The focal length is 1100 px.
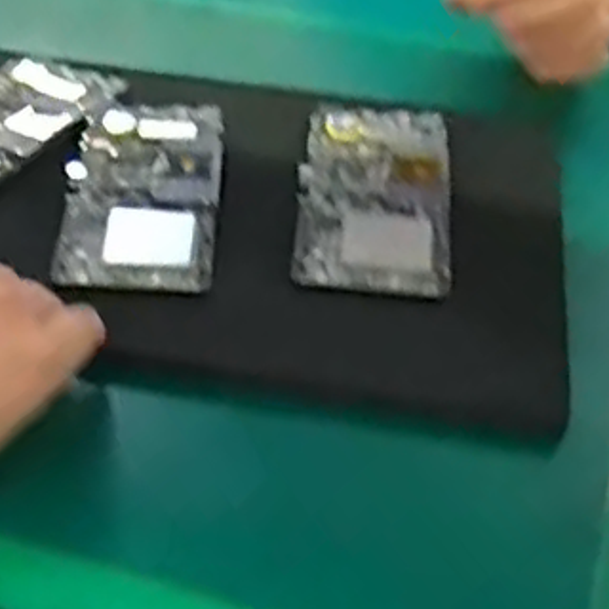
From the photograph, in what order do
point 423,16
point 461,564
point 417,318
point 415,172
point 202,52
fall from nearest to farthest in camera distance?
point 461,564
point 417,318
point 415,172
point 202,52
point 423,16

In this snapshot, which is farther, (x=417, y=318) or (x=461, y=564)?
(x=417, y=318)

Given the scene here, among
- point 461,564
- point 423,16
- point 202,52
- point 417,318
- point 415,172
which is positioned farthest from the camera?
point 423,16

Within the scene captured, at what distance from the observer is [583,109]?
0.671 meters

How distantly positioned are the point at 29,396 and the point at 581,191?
1.076 ft

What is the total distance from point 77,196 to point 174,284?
0.258ft

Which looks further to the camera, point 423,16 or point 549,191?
point 423,16

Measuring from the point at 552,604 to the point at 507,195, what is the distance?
243 mm

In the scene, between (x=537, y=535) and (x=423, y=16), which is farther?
(x=423, y=16)

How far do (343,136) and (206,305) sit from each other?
0.145m

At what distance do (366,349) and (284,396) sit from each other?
4.4 centimetres

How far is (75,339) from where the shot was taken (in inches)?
15.98

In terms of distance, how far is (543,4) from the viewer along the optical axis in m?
0.609

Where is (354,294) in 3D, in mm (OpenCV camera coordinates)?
(22, -4, 501)

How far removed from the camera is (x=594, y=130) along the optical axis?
64.7cm

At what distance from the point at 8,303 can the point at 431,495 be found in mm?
175

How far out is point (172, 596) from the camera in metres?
0.378

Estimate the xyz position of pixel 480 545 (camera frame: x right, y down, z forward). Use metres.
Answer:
(0.065, 0.089, 0.410)

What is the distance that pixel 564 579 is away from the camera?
39.9 centimetres

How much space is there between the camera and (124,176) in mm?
547

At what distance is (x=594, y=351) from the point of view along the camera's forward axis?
0.486 m

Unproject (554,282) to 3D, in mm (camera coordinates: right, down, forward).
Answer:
(114, -10, 520)

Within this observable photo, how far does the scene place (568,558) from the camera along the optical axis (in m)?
0.406
